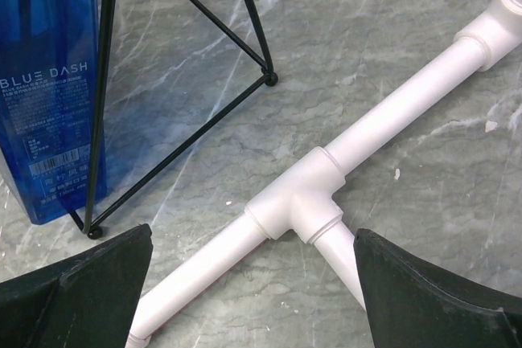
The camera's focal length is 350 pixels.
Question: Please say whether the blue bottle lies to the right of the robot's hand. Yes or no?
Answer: no

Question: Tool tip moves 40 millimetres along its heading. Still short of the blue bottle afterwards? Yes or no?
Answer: yes

